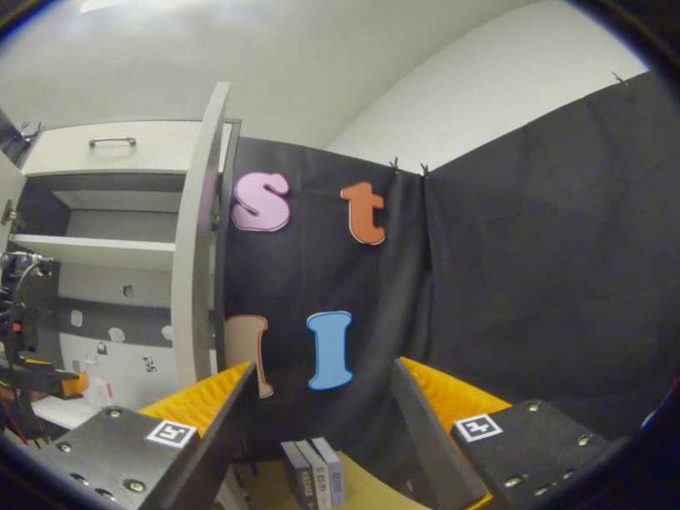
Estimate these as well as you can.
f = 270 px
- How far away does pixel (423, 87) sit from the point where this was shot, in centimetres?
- 148.2 centimetres
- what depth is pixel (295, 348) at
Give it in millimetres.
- 727 millimetres
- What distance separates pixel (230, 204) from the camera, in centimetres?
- 77.4 centimetres
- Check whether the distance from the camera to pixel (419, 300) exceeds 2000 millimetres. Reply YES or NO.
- NO
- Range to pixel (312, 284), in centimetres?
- 80.8 centimetres
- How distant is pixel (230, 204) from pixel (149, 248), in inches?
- 16.6 inches
